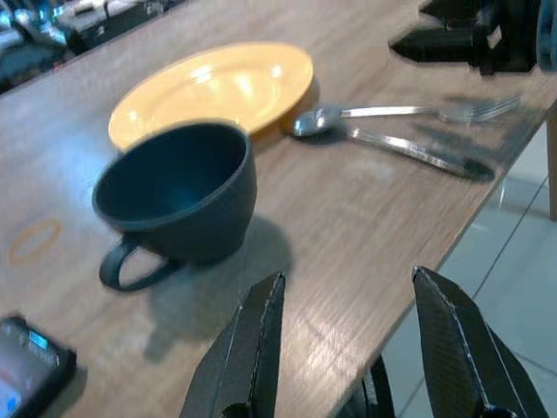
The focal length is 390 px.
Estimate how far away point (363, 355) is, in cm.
19.5
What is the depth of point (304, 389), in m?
0.188
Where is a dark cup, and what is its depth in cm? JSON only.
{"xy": [179, 195], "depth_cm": 26.5}
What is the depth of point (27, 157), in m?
0.407
